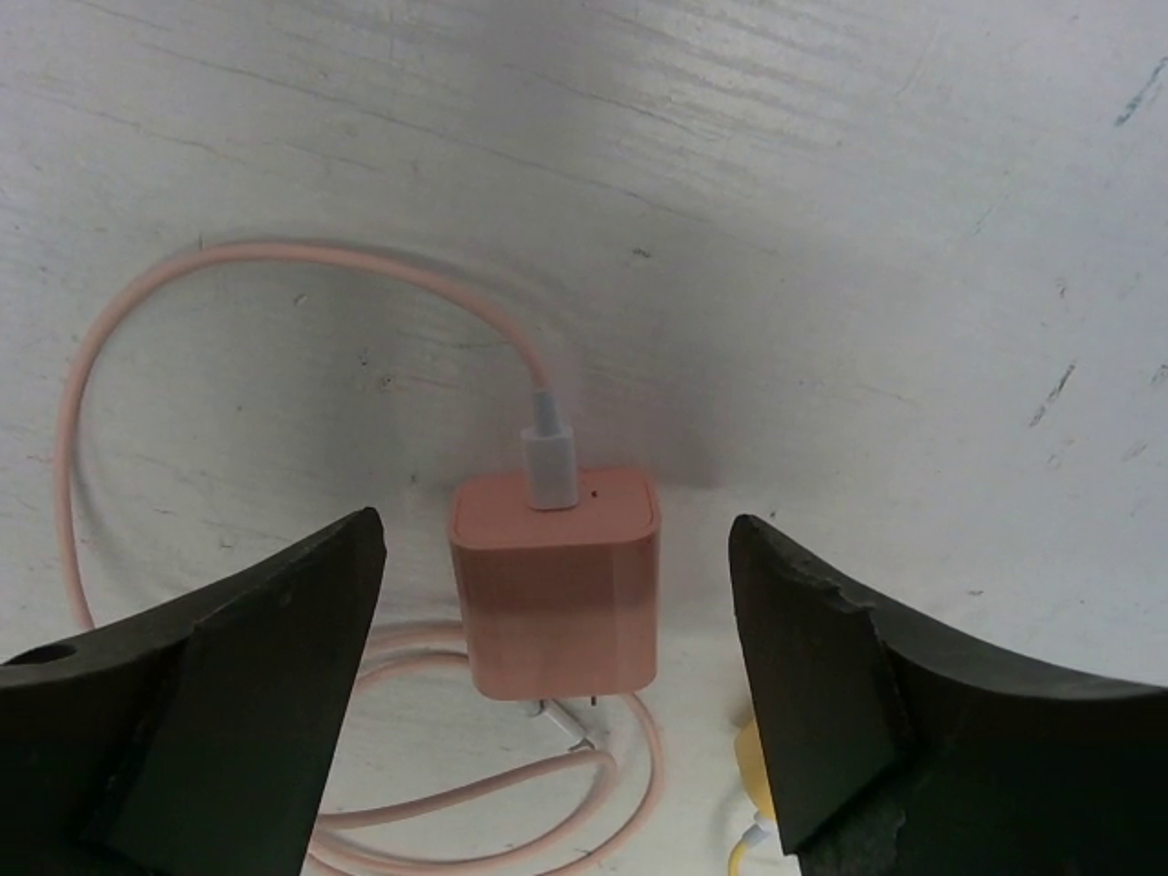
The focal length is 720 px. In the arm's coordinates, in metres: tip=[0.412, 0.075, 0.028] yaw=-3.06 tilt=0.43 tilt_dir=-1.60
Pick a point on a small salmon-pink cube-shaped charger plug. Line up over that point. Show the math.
Small salmon-pink cube-shaped charger plug: at (557, 584)
Going straight down, the gripper lands at: (554, 528)
Offset right in the image ≈ 0.001 m
Offset up in the image ≈ -0.004 m
Image right, in the arm's axes = (cos(yaw), sin(yaw)) = (cos(-3.06), sin(-3.06)) = (-0.997, -0.082)
Image up, in the arm's axes = (-sin(yaw), cos(yaw)) = (0.082, -0.997)
Move = offset right × image right + offset up × image up = 0.001 × (-0.997, -0.082) + (-0.004) × (0.082, -0.997) = (-0.001, 0.004) m
New position = tip + move = (0.412, 0.075) + (-0.001, 0.004) = (0.411, 0.079) m
Distance to move = √((-0.001)² + 0.004²) = 0.004 m
Lined up already (within 0.02 m)? 0.004 < 0.02, so yes
